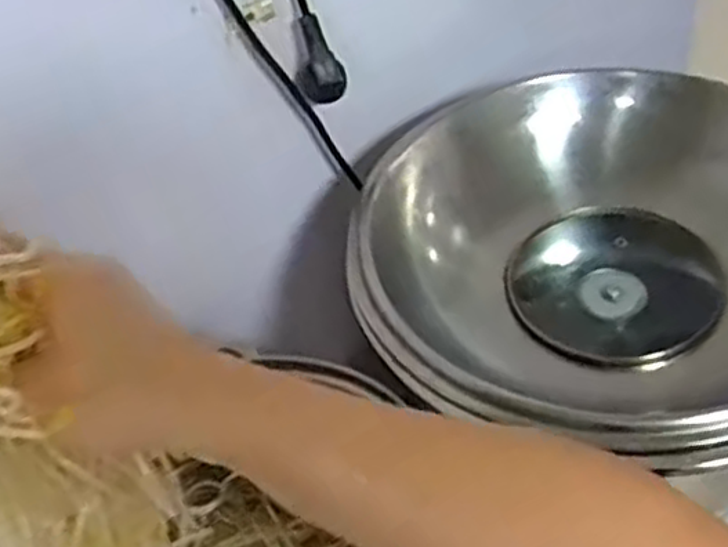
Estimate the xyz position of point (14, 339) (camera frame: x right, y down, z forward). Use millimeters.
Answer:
(-120, 22, 338)

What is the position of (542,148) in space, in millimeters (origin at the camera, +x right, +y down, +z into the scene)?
(135, -95, 694)

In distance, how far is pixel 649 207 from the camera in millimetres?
722

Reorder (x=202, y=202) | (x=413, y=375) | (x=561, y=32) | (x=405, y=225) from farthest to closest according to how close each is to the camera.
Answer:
1. (x=561, y=32)
2. (x=202, y=202)
3. (x=405, y=225)
4. (x=413, y=375)

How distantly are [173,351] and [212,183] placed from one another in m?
0.396

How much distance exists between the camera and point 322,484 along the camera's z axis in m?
0.354

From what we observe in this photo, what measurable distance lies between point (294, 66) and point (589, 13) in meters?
0.635

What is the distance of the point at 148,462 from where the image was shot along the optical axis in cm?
37.7

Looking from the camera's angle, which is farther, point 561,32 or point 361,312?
point 561,32

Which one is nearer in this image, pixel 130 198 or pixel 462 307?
pixel 462 307

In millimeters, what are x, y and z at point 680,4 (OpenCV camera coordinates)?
(389, -332, 1098)

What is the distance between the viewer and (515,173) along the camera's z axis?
27.49 inches

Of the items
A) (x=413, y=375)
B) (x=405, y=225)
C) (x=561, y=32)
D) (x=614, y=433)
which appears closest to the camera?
(x=614, y=433)

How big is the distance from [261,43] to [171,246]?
179mm

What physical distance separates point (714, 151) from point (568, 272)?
14.6 cm

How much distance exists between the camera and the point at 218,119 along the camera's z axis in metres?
0.705

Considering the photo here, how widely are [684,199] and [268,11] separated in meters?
0.343

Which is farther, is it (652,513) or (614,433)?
(614,433)

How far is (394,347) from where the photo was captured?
0.600m

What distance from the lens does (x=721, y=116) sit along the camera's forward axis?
651 millimetres

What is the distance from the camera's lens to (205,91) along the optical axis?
2.259 feet

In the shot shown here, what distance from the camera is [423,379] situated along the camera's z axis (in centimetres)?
58.7

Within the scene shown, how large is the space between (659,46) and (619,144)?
0.528 meters
